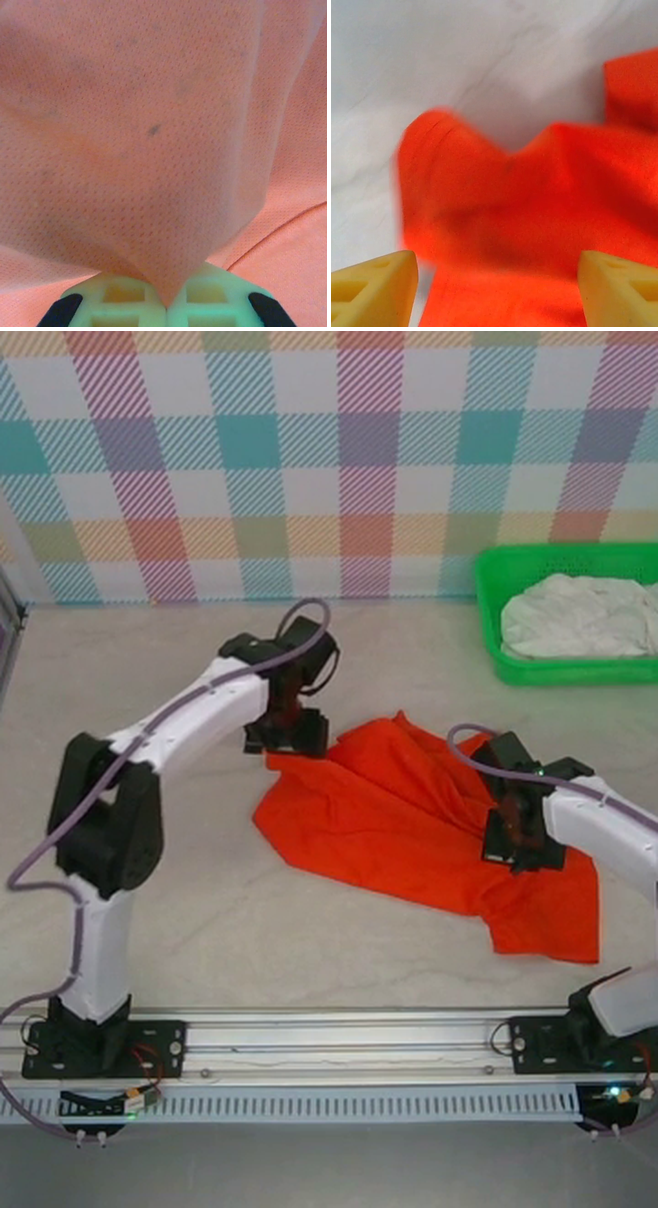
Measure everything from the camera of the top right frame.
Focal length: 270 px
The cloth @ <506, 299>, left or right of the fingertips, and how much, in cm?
right 0.7
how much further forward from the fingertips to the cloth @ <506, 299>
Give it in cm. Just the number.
5.0
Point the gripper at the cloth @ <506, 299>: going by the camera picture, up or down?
down
